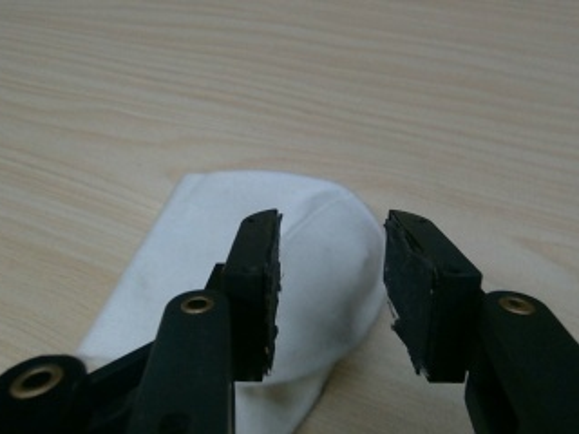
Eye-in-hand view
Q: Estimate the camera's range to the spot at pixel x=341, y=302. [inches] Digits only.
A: 5.7
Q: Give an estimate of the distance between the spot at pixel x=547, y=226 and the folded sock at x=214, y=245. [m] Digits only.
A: 0.138
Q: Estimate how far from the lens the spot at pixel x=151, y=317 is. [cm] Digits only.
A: 15.1
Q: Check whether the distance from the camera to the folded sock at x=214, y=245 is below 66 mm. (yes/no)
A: no
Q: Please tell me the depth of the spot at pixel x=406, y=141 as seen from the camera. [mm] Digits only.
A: 189
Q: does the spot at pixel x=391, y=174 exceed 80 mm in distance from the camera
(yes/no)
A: yes
